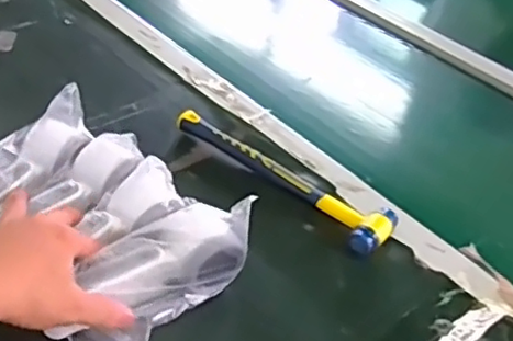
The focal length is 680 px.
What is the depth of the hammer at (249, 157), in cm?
68.0
